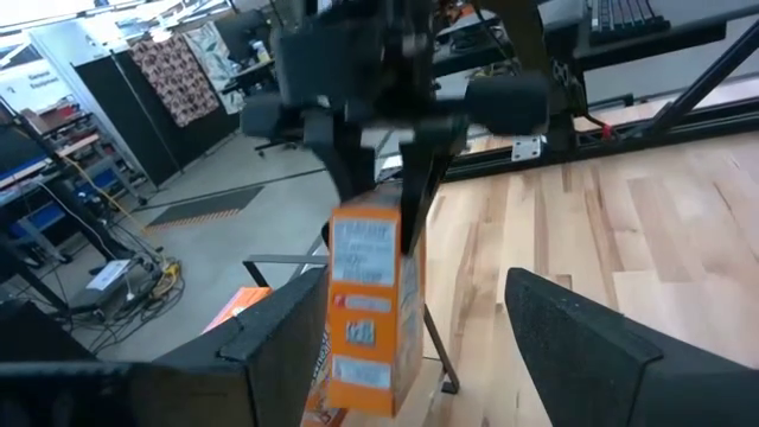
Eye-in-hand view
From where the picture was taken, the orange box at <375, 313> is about 22 cm away.
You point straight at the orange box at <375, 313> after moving 1 cm left and 7 cm down.
